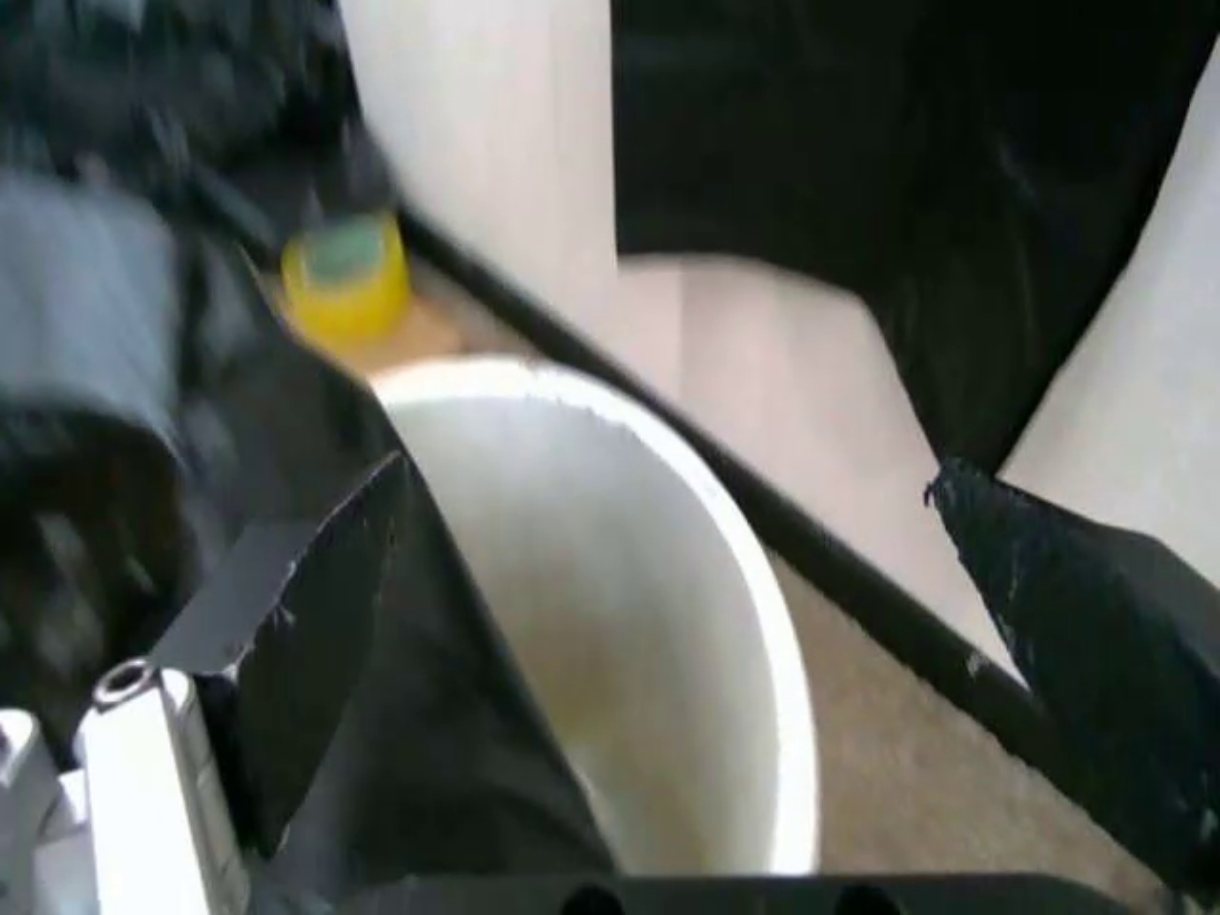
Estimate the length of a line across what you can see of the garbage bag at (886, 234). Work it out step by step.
True span ≈ 28.1 cm
Endpoints: (618, 234), (1137, 234)
Span in the image = 1137 - 618 = 519 px
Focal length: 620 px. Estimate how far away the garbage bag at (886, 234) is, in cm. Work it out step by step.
Depth = focal length · true span / span in the image = 620 · 28.1 / 519 = 33.6 cm
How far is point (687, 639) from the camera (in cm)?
29.8
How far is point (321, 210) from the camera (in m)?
0.68
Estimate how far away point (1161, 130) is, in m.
0.21
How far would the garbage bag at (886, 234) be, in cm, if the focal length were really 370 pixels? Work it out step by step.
Depth = focal length · true span / span in the image = 370 · 28.1 / 519 = 20.0 cm
